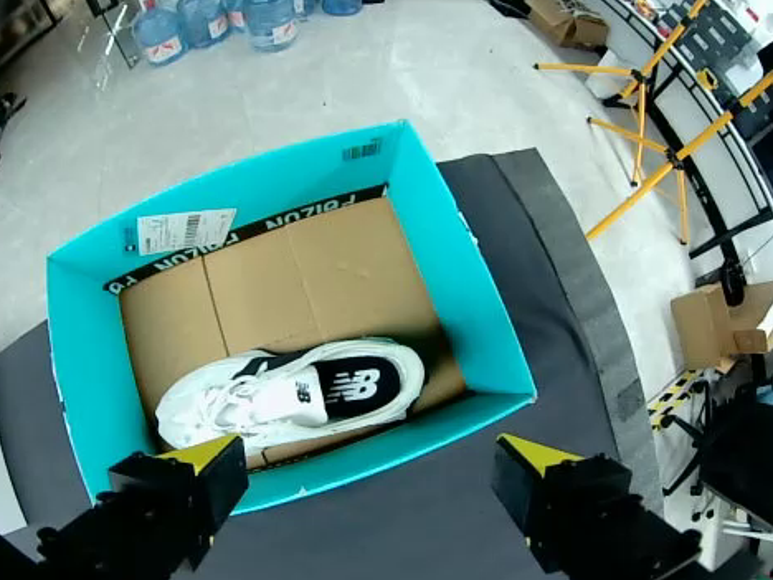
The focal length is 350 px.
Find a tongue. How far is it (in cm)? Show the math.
Location: (293, 399)
Edges: (281, 376), (293, 421)
Apparent size = √((293 - 281)² + (421 - 376)²) = 47 px
True size ≈ 4.1 cm
Distance from the camera = focal length · true size / apparent size = 350 · 4.1 / 47 = 30.5 cm
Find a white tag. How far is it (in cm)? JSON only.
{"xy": [202, 228], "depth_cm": 34.6}
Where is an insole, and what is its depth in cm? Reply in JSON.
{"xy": [359, 385], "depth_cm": 34.5}
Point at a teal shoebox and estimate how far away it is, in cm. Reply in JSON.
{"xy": [238, 204], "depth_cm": 33.4}
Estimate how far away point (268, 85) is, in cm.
141.9
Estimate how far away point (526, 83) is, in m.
1.565
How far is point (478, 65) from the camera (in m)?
1.563
